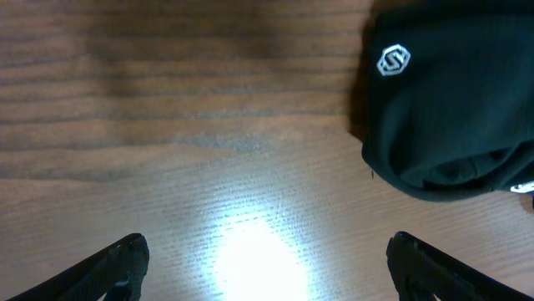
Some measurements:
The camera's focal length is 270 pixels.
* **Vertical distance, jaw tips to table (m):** 0.085
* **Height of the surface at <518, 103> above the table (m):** 0.060
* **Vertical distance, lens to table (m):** 0.170
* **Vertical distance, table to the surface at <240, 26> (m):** 0.000
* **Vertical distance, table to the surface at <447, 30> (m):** 0.033
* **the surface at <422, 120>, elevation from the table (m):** 0.038
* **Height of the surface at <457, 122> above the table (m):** 0.049
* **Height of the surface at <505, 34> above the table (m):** 0.050
